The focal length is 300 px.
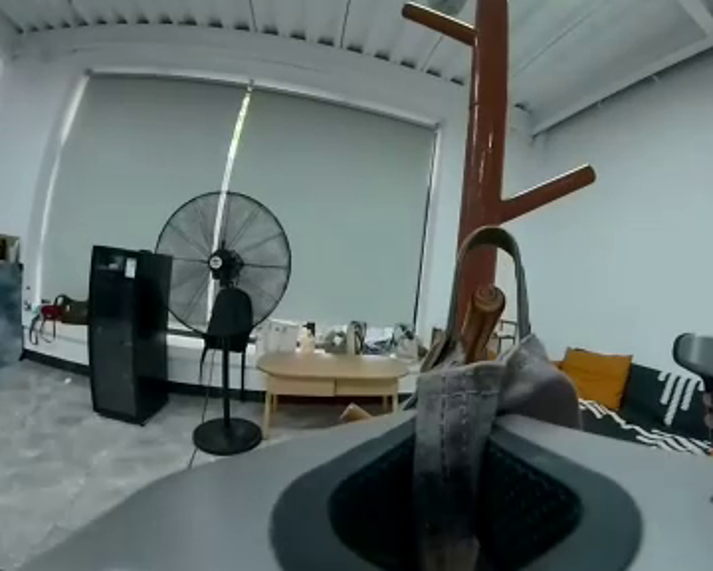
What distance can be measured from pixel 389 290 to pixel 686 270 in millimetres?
2272

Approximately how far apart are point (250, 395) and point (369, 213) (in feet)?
5.825

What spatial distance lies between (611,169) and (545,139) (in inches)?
39.53

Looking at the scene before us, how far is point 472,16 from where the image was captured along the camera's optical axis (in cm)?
150.1

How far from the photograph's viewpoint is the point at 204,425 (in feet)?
5.954

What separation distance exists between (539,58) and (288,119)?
2.163 meters

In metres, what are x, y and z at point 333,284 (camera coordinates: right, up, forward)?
(-0.196, 0.008, 2.611)

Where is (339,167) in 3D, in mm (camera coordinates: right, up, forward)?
(-176, 1022, 2548)

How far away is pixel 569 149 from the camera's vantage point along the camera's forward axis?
2.106 metres

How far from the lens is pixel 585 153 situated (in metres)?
1.914

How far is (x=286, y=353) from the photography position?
7.487 feet

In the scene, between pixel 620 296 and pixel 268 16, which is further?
pixel 268 16

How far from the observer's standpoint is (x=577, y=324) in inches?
76.19

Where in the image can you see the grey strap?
[460, 482]

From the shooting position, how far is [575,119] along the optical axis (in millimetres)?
2020

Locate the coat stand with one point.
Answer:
(490, 94)

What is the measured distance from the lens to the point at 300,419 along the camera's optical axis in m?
2.129

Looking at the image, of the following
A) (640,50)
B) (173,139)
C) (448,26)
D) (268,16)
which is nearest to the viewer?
(448,26)

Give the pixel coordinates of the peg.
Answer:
(490,314)

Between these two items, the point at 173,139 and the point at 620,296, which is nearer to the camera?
the point at 620,296
